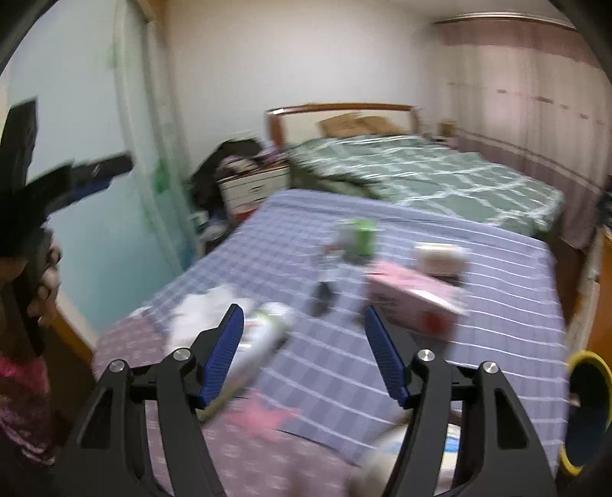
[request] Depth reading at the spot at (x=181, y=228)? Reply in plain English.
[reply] Its depth is about 4.9 feet.
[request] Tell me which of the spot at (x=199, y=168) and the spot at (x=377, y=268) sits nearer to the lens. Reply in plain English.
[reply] The spot at (x=377, y=268).
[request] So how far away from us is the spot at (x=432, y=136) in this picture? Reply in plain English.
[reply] Roughly 9.0 feet.
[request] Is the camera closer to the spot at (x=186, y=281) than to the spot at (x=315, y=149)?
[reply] yes
